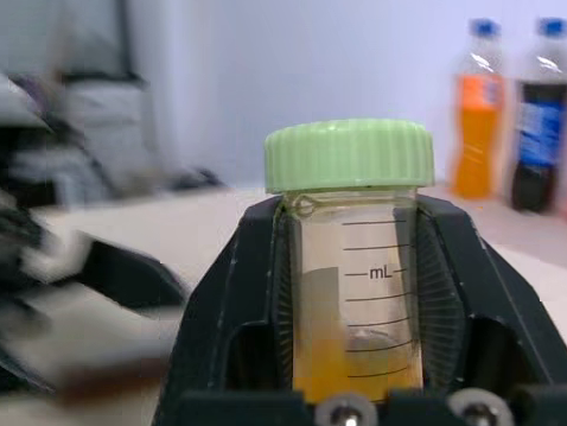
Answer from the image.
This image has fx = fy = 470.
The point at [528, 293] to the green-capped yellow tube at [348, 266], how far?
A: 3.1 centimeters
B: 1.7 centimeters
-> A
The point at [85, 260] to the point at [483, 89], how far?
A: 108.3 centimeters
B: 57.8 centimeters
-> B
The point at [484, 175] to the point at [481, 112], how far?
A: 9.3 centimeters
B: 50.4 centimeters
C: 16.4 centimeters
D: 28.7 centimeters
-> A
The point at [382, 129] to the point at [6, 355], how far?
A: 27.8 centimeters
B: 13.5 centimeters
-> B
